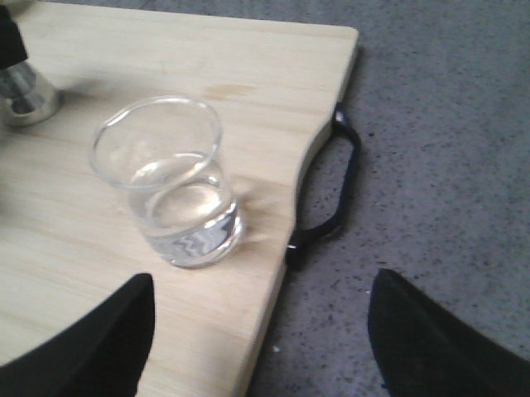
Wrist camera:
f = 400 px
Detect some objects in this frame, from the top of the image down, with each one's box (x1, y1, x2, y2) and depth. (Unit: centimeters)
wooden serving tray: [0, 2, 357, 397]; 19.3 cm
silver metal object: [0, 61, 61, 127]; 25.1 cm

